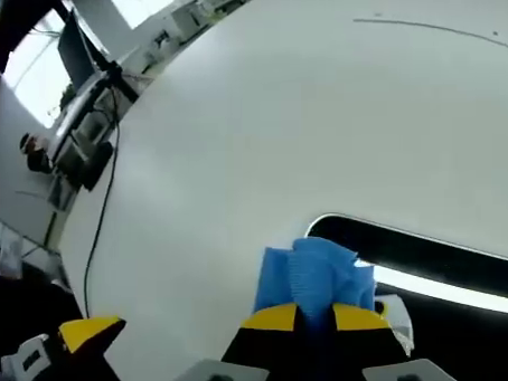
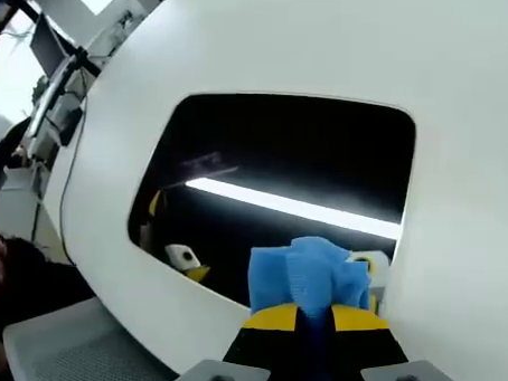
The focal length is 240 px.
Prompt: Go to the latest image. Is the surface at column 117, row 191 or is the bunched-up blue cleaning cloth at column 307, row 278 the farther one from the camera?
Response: The surface at column 117, row 191

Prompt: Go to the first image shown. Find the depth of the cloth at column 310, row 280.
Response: 101mm

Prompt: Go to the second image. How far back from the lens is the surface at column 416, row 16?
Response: 162mm

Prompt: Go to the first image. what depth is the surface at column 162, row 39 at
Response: 3912mm

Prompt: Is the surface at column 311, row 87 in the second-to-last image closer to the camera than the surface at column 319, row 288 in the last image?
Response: No

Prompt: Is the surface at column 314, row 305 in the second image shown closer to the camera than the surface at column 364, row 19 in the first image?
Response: Yes

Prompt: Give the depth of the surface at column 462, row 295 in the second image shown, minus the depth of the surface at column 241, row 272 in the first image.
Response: -74mm

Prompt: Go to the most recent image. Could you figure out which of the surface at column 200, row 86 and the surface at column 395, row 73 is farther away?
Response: The surface at column 200, row 86

